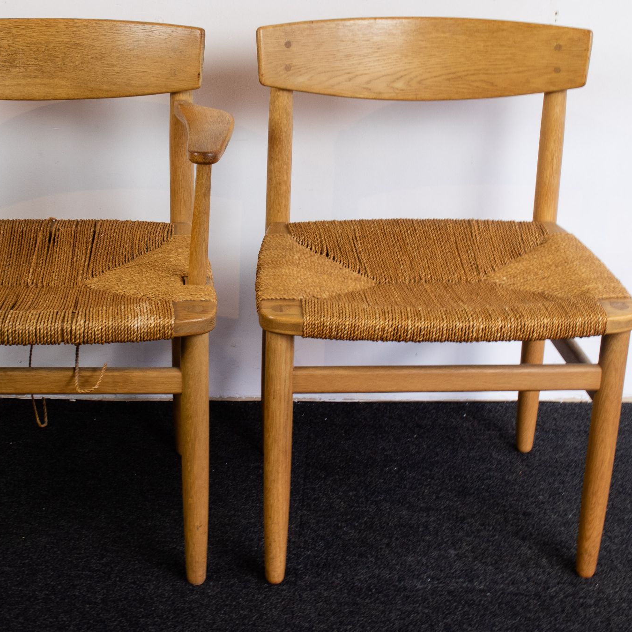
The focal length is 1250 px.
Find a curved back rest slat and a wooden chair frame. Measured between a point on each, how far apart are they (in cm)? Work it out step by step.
Curved back rest slat: at (23, 59), depth ≈ 170.3 cm
Wooden chair frame: at (433, 77), depth ≈ 171.3 cm
Gap across the image ≈ 56.1 cm
Depth gap = 171.3 - 170.3 = 1.0 cm
Straight-line distance = sqrt(gap across the image^2 + depth gap^2) = sqrt(56.1^2 + 1.0^2) = 56.1 cm
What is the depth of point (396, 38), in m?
1.706
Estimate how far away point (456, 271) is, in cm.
159.6
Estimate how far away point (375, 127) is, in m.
1.929
